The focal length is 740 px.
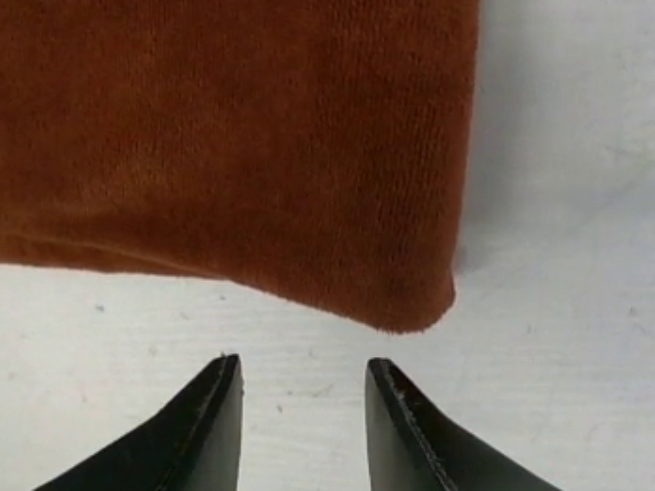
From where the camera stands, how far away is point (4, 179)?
204mm

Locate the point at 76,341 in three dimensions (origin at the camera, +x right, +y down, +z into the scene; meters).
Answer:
(-0.085, 0.032, 0.246)

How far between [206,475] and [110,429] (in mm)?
182

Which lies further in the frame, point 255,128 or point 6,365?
point 6,365

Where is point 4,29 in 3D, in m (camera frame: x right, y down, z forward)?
(-0.081, -0.054, 0.185)

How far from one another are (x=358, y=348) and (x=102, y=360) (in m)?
0.091

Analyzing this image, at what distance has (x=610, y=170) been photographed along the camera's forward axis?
0.561ft

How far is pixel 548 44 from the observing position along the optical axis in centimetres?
16.2

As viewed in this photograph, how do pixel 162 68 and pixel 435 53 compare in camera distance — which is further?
pixel 162 68

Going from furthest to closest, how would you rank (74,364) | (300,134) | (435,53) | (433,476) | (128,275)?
1. (74,364)
2. (128,275)
3. (300,134)
4. (435,53)
5. (433,476)

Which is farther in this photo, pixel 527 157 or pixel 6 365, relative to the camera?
pixel 6 365

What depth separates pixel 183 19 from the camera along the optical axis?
0.169 meters

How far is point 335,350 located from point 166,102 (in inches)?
3.38

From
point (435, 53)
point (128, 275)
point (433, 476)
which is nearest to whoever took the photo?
point (433, 476)

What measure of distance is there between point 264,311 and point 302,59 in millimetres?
83

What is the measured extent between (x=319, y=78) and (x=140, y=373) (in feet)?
0.425

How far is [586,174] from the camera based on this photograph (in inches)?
6.81

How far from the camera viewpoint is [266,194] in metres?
0.179

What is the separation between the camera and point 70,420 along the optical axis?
26.6cm

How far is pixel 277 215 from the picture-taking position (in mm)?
179

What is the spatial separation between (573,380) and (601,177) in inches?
2.31

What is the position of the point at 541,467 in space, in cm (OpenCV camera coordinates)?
(6.3, 6.5, 21.6)

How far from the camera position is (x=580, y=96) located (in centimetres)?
16.6
